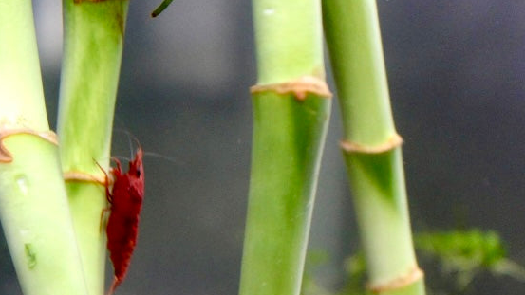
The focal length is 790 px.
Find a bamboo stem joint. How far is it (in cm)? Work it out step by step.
Pixel: (296, 87)
Endpoints: (249, 89), (328, 88)
Span in the image = sqrt((328 - 249)^2 + (89 - 88)^2) = 79 px
Actual span: about 1.0 cm
Depth = focal length * actual span / span in the image = 790 * 1.0 / 79 = 10.0 cm
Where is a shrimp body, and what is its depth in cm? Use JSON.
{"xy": [123, 214], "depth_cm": 12.8}
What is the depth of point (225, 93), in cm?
18.8
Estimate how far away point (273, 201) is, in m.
0.106
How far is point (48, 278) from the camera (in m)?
0.104
